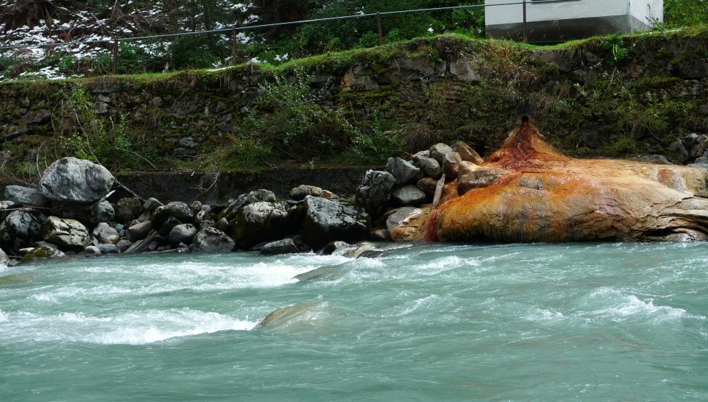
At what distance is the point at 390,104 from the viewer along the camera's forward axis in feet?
45.6

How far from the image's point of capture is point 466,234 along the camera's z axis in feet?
33.1

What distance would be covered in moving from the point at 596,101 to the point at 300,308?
8.90 metres

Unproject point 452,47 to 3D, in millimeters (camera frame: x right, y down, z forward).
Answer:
(1928, -2988, 13736)

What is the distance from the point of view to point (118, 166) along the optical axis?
14.7m

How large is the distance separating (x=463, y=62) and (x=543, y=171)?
372 centimetres

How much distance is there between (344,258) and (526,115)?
5324mm

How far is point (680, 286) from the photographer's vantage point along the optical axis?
6042 mm

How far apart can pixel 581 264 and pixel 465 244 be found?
2.56 metres

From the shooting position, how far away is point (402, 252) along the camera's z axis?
374 inches

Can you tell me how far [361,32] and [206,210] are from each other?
6.96 m

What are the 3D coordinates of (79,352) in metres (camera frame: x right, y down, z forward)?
(-1.91, 1.05, 4.92)

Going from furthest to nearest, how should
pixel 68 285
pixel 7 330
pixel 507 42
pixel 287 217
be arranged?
1. pixel 507 42
2. pixel 287 217
3. pixel 68 285
4. pixel 7 330

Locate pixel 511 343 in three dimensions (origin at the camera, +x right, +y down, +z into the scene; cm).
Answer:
(104, 94, 465)

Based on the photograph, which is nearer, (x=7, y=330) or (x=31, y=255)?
(x=7, y=330)

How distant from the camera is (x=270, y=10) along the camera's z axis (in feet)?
65.6

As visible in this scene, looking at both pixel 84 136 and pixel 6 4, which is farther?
pixel 6 4

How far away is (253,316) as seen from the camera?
6.00 m

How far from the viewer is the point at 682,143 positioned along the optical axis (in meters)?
12.0

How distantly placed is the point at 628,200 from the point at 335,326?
5718 millimetres

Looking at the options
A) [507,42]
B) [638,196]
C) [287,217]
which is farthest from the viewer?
[507,42]

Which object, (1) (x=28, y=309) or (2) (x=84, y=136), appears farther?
(2) (x=84, y=136)

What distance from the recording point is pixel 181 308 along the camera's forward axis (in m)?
6.51
